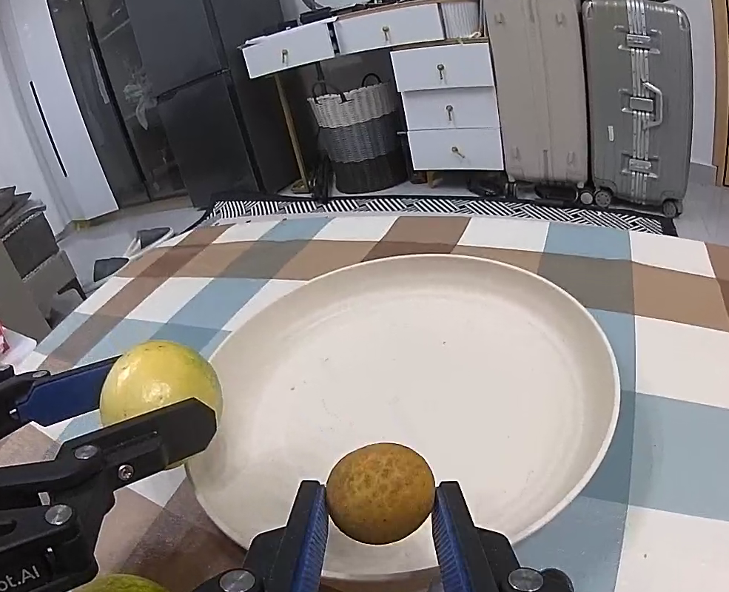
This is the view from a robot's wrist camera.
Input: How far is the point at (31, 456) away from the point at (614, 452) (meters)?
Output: 0.348 meters.
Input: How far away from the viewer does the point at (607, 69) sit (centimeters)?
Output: 117.2 centimeters.
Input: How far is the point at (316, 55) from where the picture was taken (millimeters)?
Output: 1553 millimeters.
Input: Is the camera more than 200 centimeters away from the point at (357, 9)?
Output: No.
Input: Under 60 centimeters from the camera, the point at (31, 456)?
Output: Yes.
